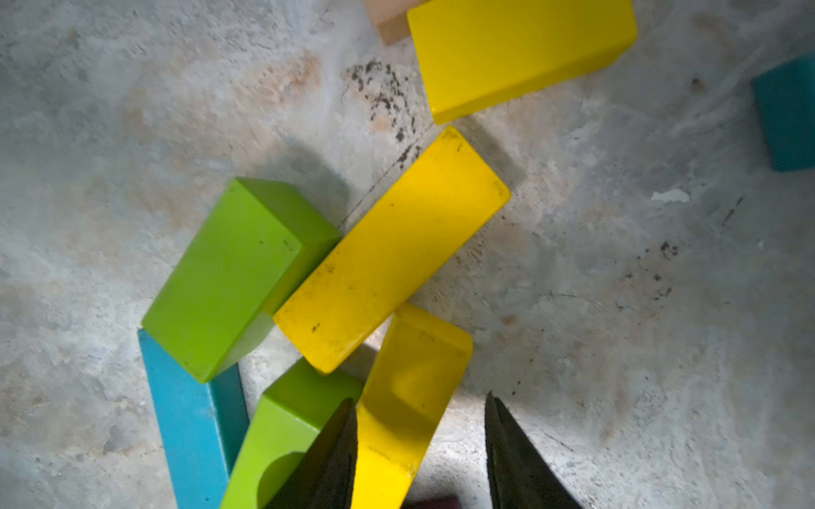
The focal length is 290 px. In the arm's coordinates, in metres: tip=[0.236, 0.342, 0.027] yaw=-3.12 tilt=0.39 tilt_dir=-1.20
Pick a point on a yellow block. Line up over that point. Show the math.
Yellow block: pixel (448, 193)
Spot straight below the gripper: (418, 403)
Error right in the picture ≈ 0.009 m
Error up in the picture ≈ 0.069 m
Picture right, in the arm's axes = (cos(yaw), sin(yaw)) = (cos(-3.12), sin(-3.12)) = (-1.000, -0.022)
Picture up, in the arm's axes = (-sin(yaw), cos(yaw)) = (0.022, -1.000)
Move = error right × picture right + error up × picture up = 0.009 × (-1.000, -0.022) + 0.069 × (0.022, -1.000) = (-0.007, -0.069) m
Goal = tip + move = (0.236, 0.342) + (-0.007, -0.069) = (0.229, 0.273) m
Length of the move = √((-0.007)² + (-0.069)²) = 0.069 m
Lined up before moving (within 0.02 m)? 0.069 ≥ 0.02, so no
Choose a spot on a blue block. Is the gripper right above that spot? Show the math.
Blue block: pixel (202, 416)
Spot straight below the gripper: (418, 403)
Error right in the picture ≈ -0.088 m
Error up in the picture ≈ -0.013 m
Picture right, in the arm's axes = (cos(yaw), sin(yaw)) = (cos(-3.12), sin(-3.12)) = (-1.000, -0.022)
Picture up, in the arm's axes = (-sin(yaw), cos(yaw)) = (0.022, -1.000)
Move = error right × picture right + error up × picture up = -0.088 × (-1.000, -0.022) + (-0.013) × (0.022, -1.000) = (0.088, 0.015) m
Goal = tip + move = (0.236, 0.342) + (0.088, 0.015) = (0.324, 0.357) m
Length of the move = √(0.088² + 0.015²) = 0.089 m
Lined up (within 0.02 m)? 0.089 ≥ 0.02, so no
